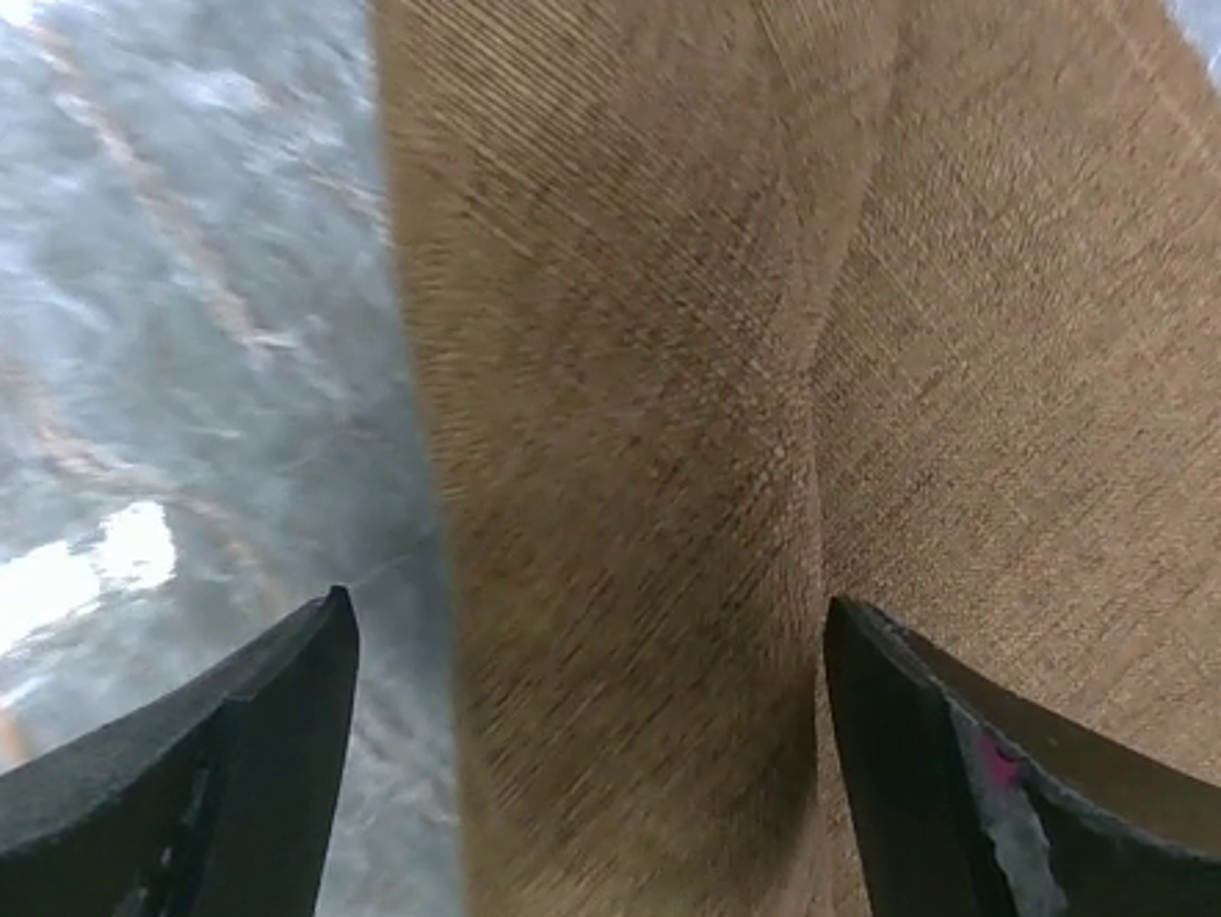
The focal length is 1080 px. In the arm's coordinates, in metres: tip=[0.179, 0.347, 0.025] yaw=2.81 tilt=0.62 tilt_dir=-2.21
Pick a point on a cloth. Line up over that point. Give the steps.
Cloth: at (849, 255)
Going straight down, the gripper lands at: (588, 623)
Gap right in the image ≈ 0.042 m
Gap up in the image ≈ 0.048 m
Image right, in the arm's axes = (cos(yaw), sin(yaw)) = (cos(2.81), sin(2.81)) = (-0.946, 0.326)
Image up, in the arm's axes = (-sin(yaw), cos(yaw)) = (-0.326, -0.946)
Move = gap right × image right + gap up × image up = 0.042 × (-0.946, 0.326) + 0.048 × (-0.326, -0.946) = (-0.055, -0.032) m
New position = tip + move = (0.179, 0.347) + (-0.055, -0.032) = (0.124, 0.315) m
Length of the move = √((-0.055)² + (-0.032)²) = 0.064 m
Already lined up (within 0.02 m)? 0.064 ≥ 0.02, so no
